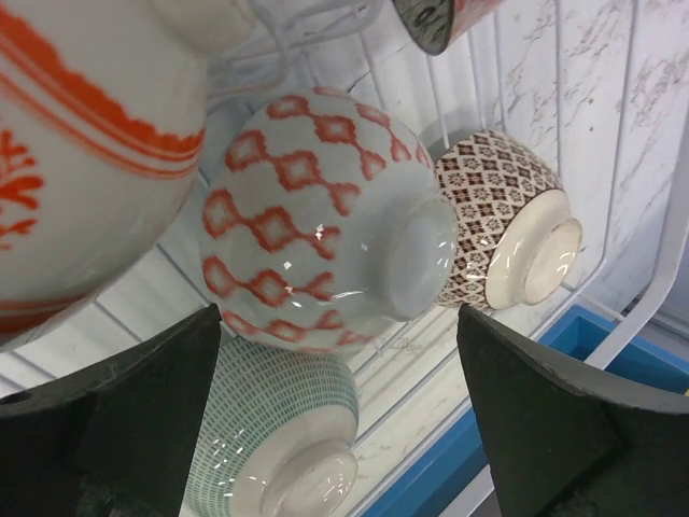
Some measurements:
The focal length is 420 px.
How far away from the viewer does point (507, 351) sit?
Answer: Depth: 104 mm.
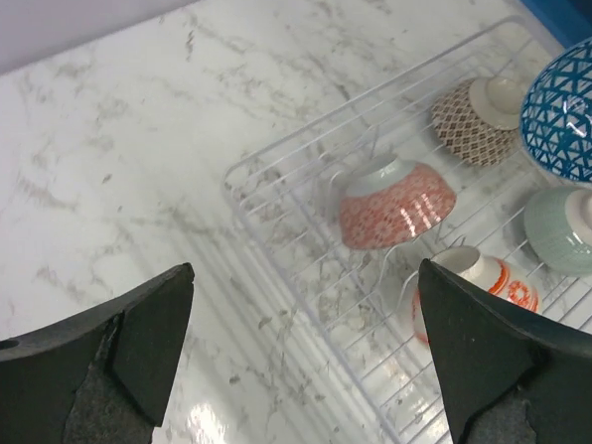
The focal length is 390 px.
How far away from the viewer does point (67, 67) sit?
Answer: Depth: 458 mm.
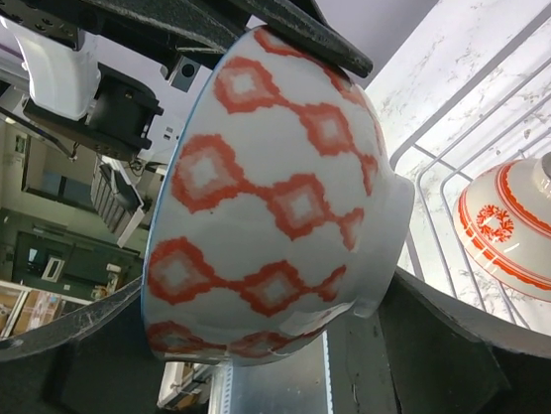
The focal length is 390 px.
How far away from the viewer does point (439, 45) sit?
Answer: Depth: 585 mm.
